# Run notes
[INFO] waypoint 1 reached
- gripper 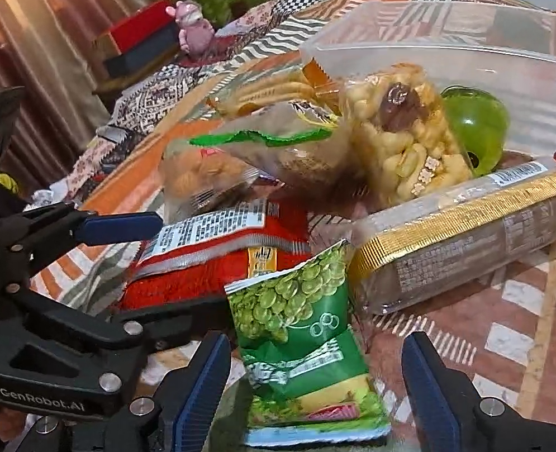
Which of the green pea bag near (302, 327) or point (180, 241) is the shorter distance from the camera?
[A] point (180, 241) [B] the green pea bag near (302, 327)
B
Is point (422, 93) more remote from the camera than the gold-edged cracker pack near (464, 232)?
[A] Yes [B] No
A
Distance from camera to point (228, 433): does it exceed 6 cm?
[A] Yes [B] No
A
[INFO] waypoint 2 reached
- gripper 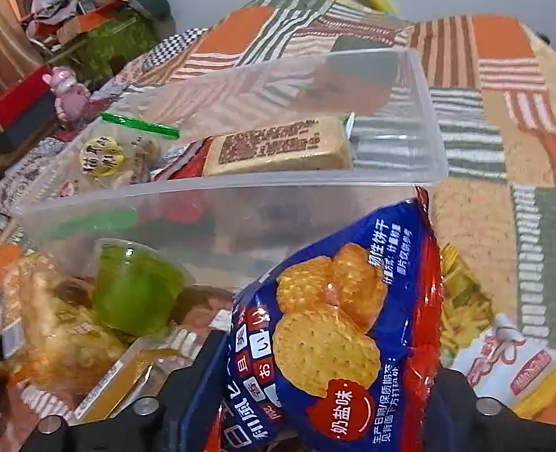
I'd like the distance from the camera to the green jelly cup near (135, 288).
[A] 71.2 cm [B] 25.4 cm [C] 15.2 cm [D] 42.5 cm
C
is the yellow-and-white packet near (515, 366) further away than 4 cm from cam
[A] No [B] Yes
B
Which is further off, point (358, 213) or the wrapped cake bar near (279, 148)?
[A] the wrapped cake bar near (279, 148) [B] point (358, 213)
A
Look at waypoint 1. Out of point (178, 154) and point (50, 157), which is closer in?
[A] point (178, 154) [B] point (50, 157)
A
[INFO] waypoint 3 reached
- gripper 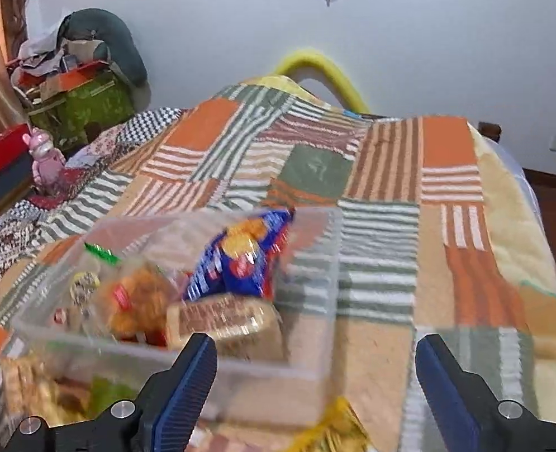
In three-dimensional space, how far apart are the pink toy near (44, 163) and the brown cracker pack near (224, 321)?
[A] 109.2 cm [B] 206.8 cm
A
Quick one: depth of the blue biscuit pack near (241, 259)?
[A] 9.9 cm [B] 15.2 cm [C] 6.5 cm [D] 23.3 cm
D
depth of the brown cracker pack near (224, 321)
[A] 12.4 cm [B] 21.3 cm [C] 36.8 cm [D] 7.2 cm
B
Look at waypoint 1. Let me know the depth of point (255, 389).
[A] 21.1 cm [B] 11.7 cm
B
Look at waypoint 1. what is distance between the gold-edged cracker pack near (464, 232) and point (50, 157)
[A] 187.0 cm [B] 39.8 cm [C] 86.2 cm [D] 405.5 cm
A
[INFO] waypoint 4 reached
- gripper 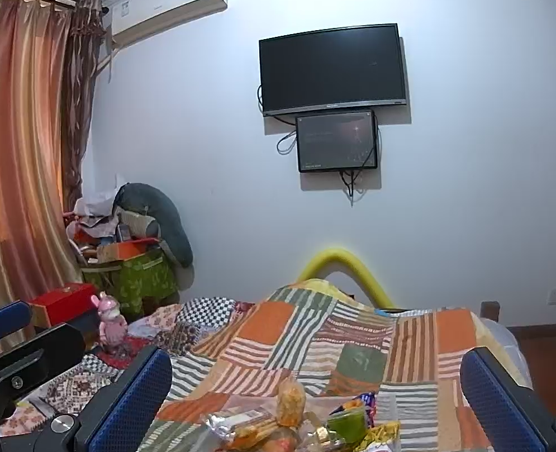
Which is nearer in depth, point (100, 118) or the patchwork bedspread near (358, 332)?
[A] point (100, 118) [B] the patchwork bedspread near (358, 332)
B
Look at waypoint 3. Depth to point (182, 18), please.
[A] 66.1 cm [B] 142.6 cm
B
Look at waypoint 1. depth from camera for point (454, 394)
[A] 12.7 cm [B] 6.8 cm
B
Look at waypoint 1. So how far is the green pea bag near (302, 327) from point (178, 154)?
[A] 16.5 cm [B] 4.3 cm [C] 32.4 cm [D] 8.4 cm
A
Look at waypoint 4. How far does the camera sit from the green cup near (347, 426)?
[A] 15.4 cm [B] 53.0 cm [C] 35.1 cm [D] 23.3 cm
C
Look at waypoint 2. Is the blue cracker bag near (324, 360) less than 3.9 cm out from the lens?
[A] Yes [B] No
B
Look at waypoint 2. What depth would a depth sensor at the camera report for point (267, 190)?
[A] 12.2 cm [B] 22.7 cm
A
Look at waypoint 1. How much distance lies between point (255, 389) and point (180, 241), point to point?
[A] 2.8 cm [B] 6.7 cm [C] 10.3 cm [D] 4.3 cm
C
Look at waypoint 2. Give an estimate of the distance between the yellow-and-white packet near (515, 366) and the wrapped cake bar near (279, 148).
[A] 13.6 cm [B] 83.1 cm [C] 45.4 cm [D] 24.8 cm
A
